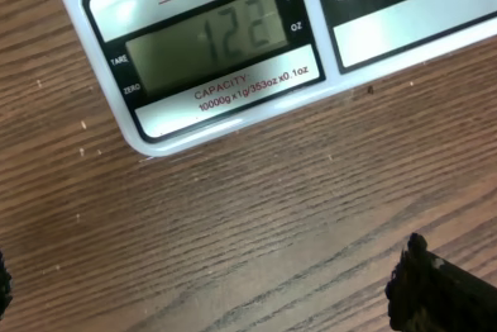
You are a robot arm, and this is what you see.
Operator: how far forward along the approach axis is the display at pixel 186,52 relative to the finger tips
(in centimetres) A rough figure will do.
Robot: Roughly 6 cm.
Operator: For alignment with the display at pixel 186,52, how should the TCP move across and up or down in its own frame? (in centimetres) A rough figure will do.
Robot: Left: 1 cm and up: 3 cm.
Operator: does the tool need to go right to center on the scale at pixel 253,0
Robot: yes
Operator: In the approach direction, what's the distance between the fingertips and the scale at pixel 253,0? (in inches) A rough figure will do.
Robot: Approx. 3 in.
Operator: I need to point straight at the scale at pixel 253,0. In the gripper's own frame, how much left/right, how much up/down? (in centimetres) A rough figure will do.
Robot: Right: 2 cm and up: 5 cm.
